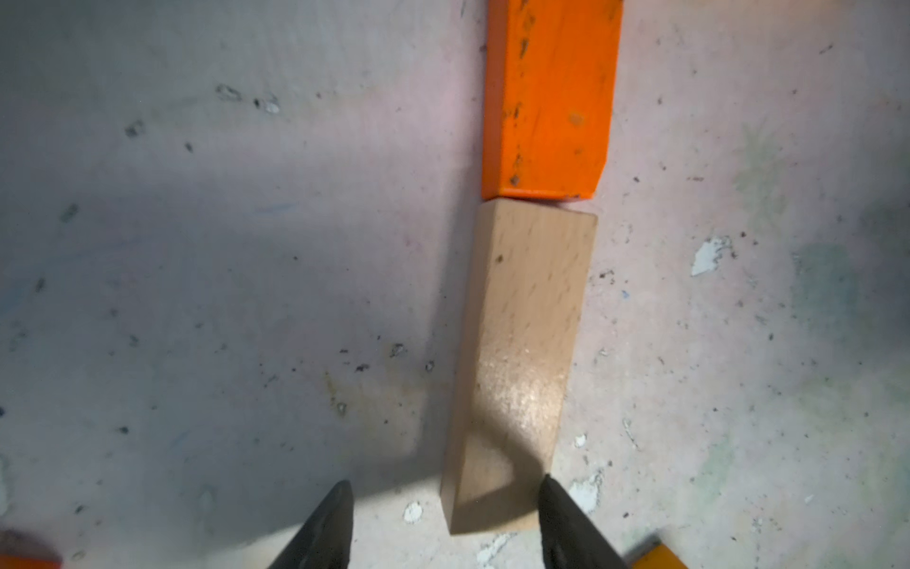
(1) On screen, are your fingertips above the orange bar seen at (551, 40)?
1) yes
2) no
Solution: 2) no
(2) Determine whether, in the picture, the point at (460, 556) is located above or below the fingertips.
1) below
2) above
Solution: 1) below
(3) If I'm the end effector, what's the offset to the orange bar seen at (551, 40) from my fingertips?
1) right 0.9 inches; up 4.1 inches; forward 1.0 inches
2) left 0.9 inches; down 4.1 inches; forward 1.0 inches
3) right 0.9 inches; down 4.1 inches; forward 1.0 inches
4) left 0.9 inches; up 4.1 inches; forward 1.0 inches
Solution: 1) right 0.9 inches; up 4.1 inches; forward 1.0 inches
